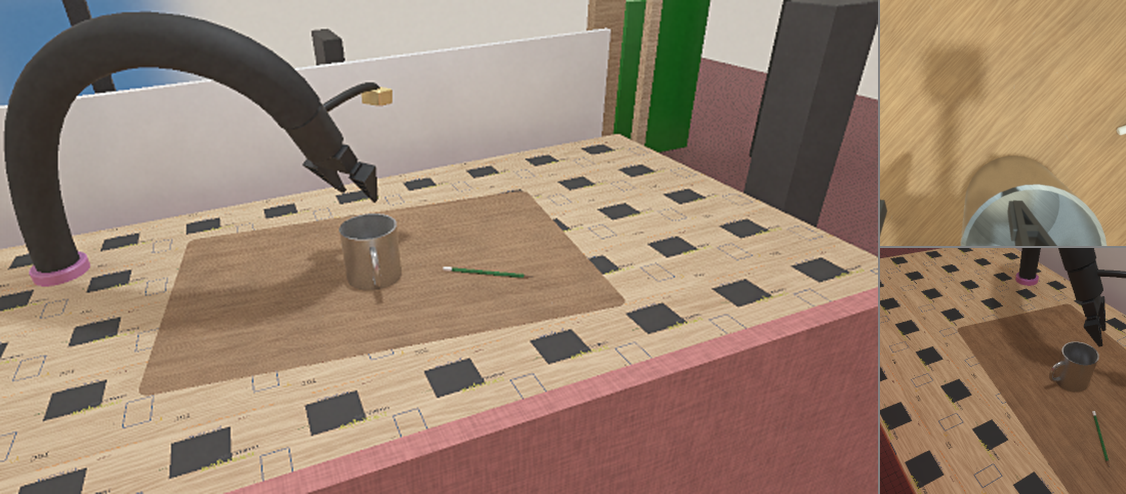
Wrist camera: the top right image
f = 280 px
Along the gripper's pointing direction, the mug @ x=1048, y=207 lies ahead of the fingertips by 0.075 metres.
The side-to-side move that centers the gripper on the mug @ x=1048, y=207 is 0.085 metres right.
